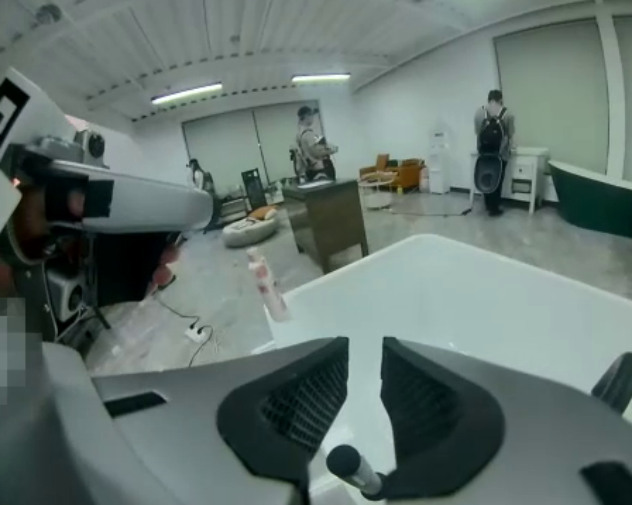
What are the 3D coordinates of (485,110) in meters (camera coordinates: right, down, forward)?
(1.870, -1.643, 1.612)

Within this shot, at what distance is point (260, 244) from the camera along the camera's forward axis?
311.2cm

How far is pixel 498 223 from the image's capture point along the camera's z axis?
72.65 inches

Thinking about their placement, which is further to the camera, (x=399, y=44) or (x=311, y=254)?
(x=399, y=44)

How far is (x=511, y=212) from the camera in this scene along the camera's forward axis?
6.468 ft

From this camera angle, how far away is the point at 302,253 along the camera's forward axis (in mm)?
2488

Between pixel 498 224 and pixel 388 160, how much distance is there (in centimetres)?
346.6

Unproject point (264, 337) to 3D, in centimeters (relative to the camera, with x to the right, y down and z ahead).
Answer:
(-34.6, 55.2, 138.4)

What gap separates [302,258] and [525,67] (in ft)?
12.837

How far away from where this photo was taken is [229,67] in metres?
2.676

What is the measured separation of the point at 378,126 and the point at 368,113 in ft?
1.646

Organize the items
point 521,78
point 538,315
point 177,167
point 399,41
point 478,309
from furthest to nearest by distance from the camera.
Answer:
1. point 177,167
2. point 399,41
3. point 521,78
4. point 478,309
5. point 538,315

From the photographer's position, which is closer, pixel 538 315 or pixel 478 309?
pixel 538 315

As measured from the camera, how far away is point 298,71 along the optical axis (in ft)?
11.589

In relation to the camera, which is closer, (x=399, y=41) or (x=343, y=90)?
(x=399, y=41)

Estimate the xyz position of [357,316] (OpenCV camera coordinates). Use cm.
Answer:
(14.7, 24.0, 76.7)

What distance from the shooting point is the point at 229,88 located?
377.6 cm

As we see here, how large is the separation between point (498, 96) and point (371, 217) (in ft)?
7.617

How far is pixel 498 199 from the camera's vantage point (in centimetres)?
197.0

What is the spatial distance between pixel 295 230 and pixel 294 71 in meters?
3.593

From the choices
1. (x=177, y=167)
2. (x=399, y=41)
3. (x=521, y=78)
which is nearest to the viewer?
(x=521, y=78)

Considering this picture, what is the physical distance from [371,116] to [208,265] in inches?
190.00

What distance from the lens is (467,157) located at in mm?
2785
